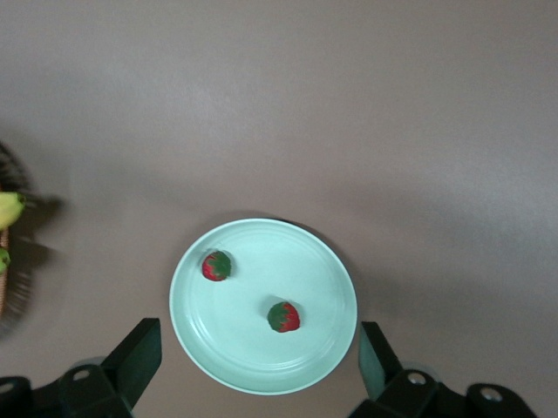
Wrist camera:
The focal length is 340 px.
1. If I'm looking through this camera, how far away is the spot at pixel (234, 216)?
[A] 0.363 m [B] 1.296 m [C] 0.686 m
A
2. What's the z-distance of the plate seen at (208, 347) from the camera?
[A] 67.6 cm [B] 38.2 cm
B
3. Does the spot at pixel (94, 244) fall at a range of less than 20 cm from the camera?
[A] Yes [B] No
B
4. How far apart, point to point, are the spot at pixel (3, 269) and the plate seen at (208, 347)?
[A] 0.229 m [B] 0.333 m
A
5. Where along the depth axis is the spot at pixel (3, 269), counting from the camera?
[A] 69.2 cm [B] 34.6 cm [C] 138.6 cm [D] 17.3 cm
B
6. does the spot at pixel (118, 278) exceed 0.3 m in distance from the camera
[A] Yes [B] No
A
